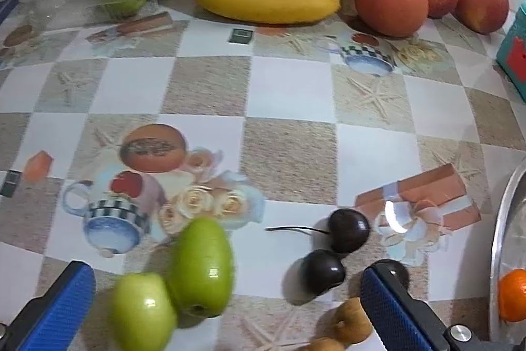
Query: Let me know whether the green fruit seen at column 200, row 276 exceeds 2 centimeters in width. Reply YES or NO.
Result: YES
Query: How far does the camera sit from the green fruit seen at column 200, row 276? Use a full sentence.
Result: The camera sees the green fruit seen at column 200, row 276 at a depth of 15.6 centimeters.
